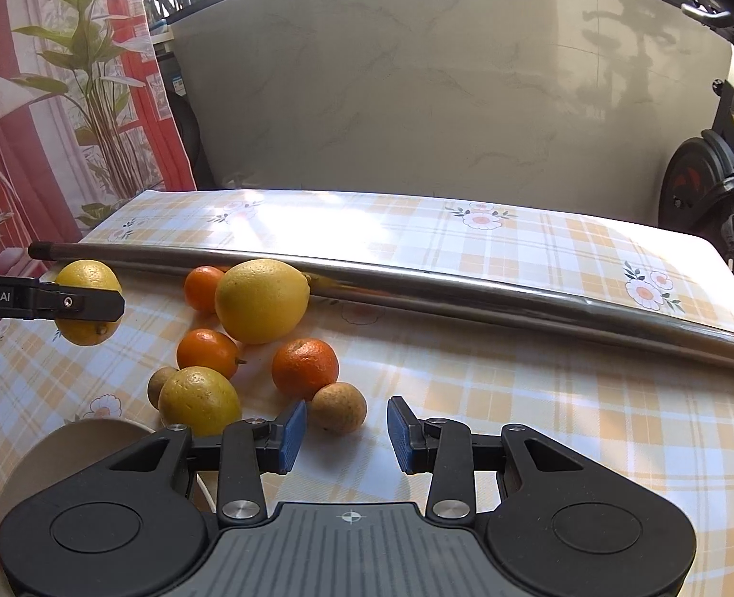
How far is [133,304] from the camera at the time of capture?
293mm

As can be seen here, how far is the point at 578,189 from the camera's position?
1144 millimetres

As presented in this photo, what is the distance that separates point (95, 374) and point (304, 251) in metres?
0.218

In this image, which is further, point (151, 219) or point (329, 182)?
point (329, 182)

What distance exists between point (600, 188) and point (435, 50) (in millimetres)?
781

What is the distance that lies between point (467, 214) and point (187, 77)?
165.6 cm

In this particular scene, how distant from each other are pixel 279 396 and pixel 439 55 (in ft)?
4.129

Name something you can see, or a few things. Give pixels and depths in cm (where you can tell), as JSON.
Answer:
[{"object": "long metal pipe", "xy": [459, 288], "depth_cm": 22.2}, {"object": "checked tablecloth", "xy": [531, 418]}]

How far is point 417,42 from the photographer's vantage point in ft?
3.310

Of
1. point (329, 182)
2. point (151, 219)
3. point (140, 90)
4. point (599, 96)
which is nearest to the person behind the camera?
point (151, 219)

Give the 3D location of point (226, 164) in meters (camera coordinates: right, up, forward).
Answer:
(-0.681, 0.673, 1.581)

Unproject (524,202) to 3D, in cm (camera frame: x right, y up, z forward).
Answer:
(61.5, 37.9, 126.8)

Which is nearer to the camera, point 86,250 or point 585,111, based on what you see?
point 86,250

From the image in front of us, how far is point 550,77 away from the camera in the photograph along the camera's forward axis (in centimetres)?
92.9

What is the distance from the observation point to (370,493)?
6.12 inches

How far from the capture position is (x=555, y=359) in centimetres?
20.2

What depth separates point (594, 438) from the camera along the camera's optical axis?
15.8cm

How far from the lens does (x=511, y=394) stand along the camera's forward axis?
0.619 feet
